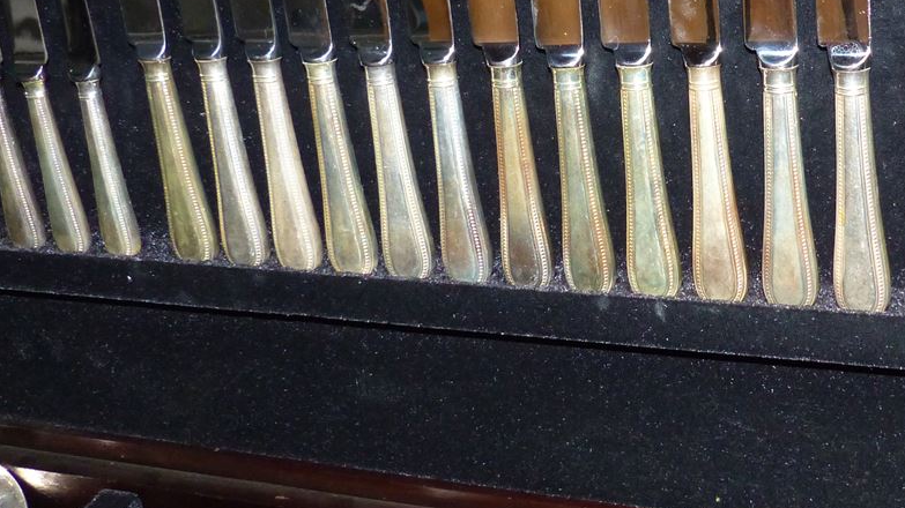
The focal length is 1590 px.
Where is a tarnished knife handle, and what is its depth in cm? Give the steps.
Pixel: (857, 201)
Edges: (852, 69), (862, 311)
Apparent size = √((862 − 852)² + (311 − 69)²) = 242 px
Actual size ≈ 10.0 cm
Depth = focal length × actual size / apparent size = 1590 × 10.0 / 242 = 65.7 cm
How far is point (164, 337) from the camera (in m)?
0.831
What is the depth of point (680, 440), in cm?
75.7
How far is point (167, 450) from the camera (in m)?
0.849
